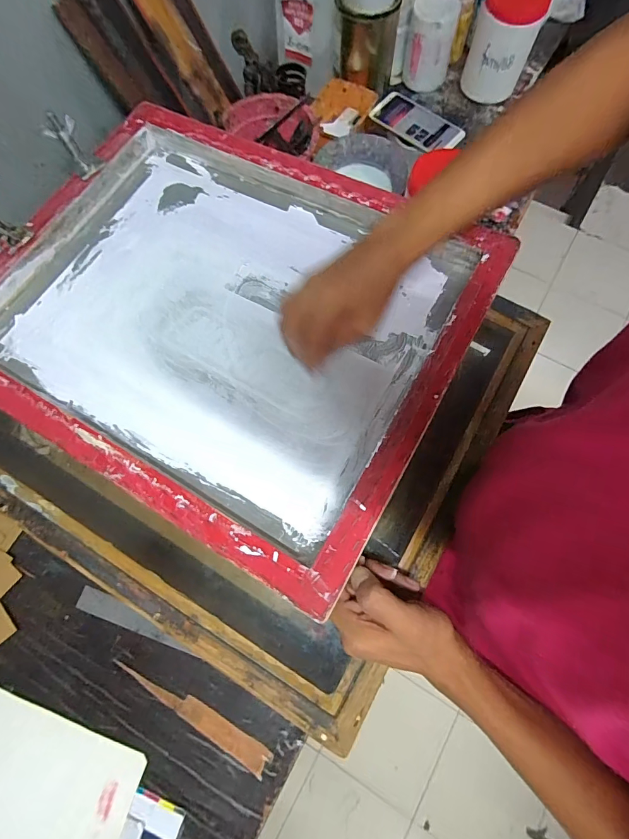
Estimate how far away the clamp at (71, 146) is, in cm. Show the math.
Edge pixels: (46, 112), (97, 172)
Real size across the line of sight ≈ 9.3 cm
Size in the image = √((97 − 46)² + (172 − 112)²) = 79 px
Focal length ≈ 380 px
Depth = focal length × real size ÷ size in the image = 380 × 9.3 ÷ 79 = 44.7 cm
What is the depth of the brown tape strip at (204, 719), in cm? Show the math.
Edge pixels: (116, 660), (262, 775)
Real size across the line of sight ≈ 23.3 cm
Size in the image = √((262 − 116)² + (775 − 660)²) = 186 px
Depth = focal length × real size ÷ size in the image = 380 × 23.3 ÷ 186 = 47.6 cm
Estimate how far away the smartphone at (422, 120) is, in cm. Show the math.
Edge pixels: (377, 103), (453, 148)
Real size across the line of sight ≈ 15.3 cm
Size in the image = √((453 − 377)² + (148 − 103)²) = 88 px
Depth = focal length × real size ÷ size in the image = 380 × 15.3 ÷ 88 = 66.1 cm
